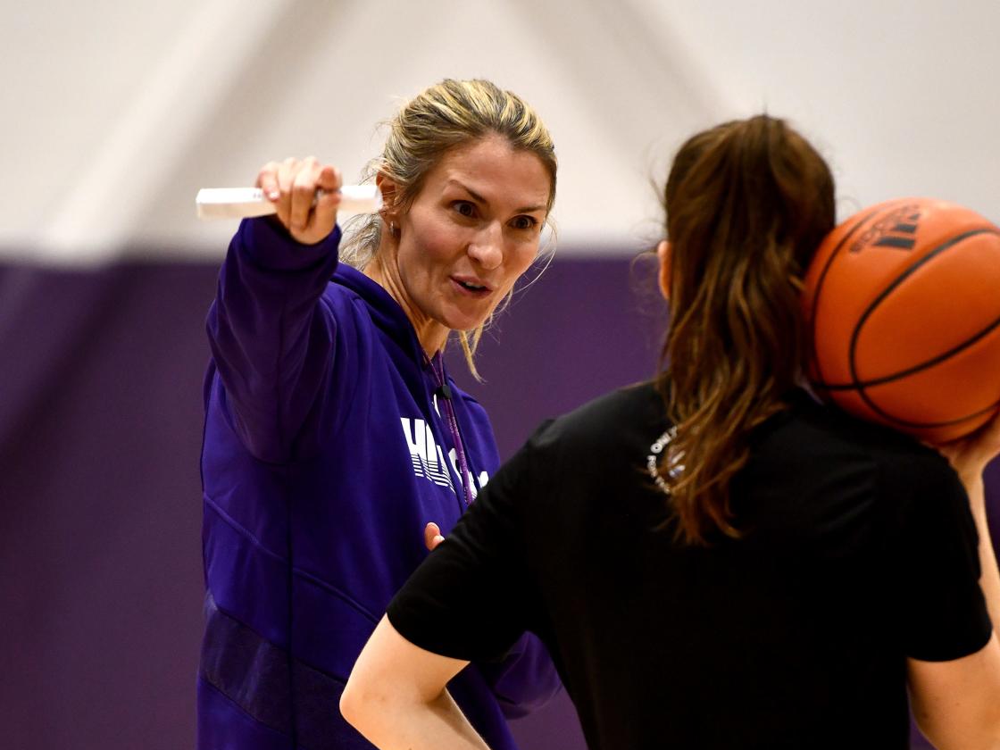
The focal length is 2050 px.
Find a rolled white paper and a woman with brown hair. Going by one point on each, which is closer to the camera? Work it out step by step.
Rolled white paper: at (265, 207), depth ≈ 207.0 cm
Woman with brown hair: at (728, 615), depth ≈ 183.7 cm
Comparison: 183.7 < 207.0
Closer: woman with brown hair
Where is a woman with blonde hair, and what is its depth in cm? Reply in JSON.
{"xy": [351, 540], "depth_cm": 230.3}
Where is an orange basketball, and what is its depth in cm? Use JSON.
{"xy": [918, 316], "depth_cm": 183.6}
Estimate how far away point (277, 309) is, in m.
2.141
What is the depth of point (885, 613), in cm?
182.4
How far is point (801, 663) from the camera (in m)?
1.829
